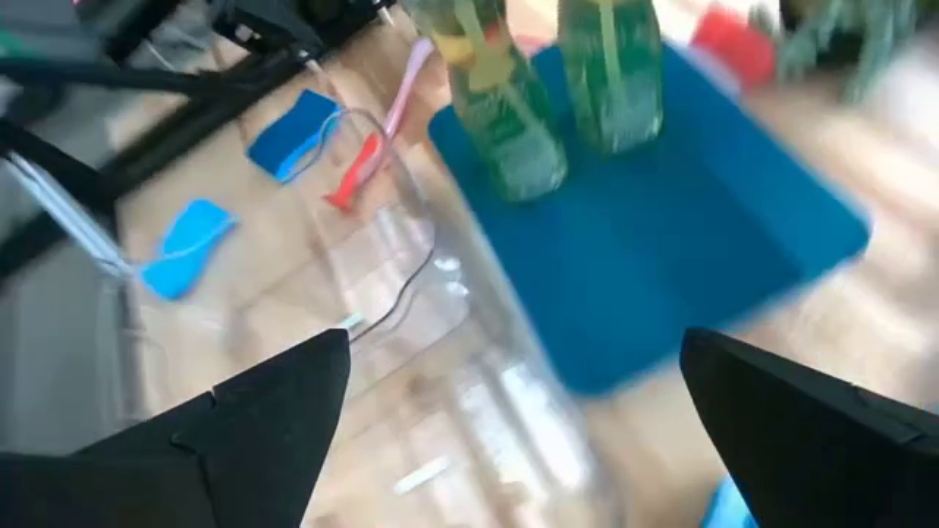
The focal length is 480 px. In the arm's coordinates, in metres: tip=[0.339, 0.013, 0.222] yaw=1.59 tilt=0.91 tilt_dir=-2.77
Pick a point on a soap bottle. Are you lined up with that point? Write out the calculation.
Soap bottle: at (608, 28)
Where the gripper would land if it went straight down: (639, 446)
Gap right in the image: about 0.028 m, after correcting for the viewing angle (in raw pixels, the point is left of the landing spot)
Gap up in the image: about 0.232 m
Image right, in the arm's axes = (cos(yaw), sin(yaw)) = (cos(1.59), sin(1.59)) = (-0.019, 1.000)
Image up, in the arm's axes = (-sin(yaw), cos(yaw)) = (-1.000, -0.019)
Move = gap right * image right + gap up * image up = 0.028 * (-0.019, 1.000) + 0.232 * (-1.000, -0.019) = (-0.233, 0.024) m
Goal = tip + move = (0.339, 0.013) + (-0.233, 0.024) = (0.106, 0.037) m
Distance to move = sqrt((-0.233)^2 + 0.024^2) = 0.234 m
Lined up (within 0.02 m)? 0.234 >= 0.02, so no
